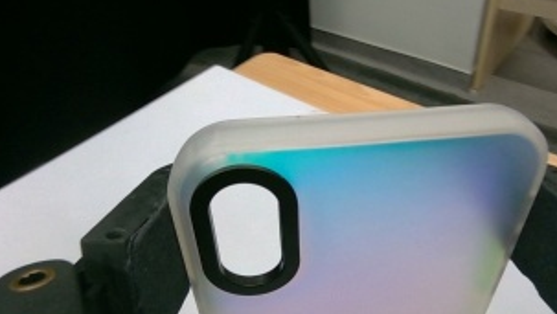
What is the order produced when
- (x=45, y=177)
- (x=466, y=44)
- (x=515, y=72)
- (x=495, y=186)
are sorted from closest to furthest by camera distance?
(x=495, y=186) < (x=45, y=177) < (x=466, y=44) < (x=515, y=72)

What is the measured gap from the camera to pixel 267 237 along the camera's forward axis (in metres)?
0.362

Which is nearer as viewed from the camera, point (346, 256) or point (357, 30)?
point (346, 256)

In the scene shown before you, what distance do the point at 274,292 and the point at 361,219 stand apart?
2.4 cm

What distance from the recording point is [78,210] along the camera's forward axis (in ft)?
1.398

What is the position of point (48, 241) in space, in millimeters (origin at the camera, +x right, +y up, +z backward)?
(-215, -80, -400)

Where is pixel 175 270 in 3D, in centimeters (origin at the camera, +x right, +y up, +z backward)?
(-1.9, -2.2, -7.9)

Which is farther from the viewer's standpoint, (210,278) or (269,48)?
(269,48)

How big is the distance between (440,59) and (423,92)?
0.143 m

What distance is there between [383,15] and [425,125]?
1.654 meters

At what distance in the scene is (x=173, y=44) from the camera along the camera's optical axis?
1.378 metres

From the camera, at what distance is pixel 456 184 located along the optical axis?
0.069 metres

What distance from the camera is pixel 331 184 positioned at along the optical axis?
0.069 m

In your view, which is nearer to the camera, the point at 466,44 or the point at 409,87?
the point at 466,44

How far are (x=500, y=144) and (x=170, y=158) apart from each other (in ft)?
1.409

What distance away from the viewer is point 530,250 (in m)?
0.081

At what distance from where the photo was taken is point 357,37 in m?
1.742

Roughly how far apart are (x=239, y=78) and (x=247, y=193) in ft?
0.738

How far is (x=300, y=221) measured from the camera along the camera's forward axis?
0.073 meters

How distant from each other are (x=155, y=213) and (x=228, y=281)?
0.065ft

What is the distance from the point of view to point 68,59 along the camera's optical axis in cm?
112.8

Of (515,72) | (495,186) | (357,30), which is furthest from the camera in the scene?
(357,30)

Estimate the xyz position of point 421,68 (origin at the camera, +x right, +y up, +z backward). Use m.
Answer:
(0.590, 0.363, -1.583)
